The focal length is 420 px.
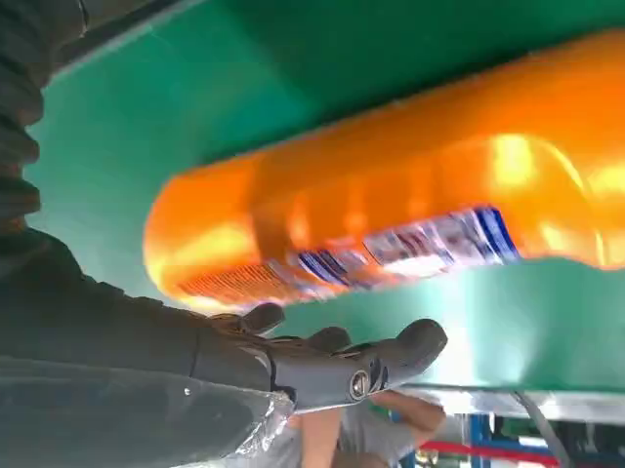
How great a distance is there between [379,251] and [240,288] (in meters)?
0.076

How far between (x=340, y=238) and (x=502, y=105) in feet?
0.238

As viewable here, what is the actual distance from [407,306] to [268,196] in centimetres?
28.3

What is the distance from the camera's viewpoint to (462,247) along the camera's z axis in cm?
15.3

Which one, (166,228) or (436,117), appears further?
(166,228)

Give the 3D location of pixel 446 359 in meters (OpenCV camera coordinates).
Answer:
(0.199, 0.186, 0.615)

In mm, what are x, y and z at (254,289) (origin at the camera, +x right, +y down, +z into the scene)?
(-27, 26, 202)

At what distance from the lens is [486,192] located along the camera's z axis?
0.135 meters

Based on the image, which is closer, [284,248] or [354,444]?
[284,248]

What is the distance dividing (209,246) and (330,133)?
7.6 centimetres

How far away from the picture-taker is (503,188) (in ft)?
0.436

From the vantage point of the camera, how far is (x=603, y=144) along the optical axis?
0.116m

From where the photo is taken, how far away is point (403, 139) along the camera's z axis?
0.148 metres

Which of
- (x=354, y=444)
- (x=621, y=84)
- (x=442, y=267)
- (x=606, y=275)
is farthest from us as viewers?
(x=354, y=444)

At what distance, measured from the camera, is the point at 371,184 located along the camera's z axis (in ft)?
0.503

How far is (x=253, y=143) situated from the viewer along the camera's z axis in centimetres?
21.1

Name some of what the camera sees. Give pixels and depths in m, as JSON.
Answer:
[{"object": "orange bottle", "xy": [462, 186], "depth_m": 0.138}]

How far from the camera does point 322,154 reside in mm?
167
